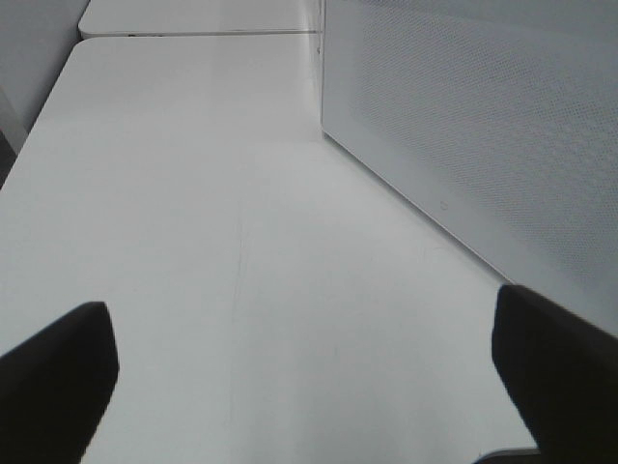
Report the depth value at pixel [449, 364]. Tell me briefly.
The depth of pixel [449, 364] is 375 mm.
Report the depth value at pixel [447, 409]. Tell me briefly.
The depth of pixel [447, 409] is 353 mm.
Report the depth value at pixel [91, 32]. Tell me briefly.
The depth of pixel [91, 32] is 732 mm.
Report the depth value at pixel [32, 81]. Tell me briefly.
The depth of pixel [32, 81] is 610 mm.
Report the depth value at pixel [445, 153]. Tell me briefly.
The depth of pixel [445, 153] is 405 mm.
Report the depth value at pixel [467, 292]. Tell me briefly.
The depth of pixel [467, 292] is 418 mm.
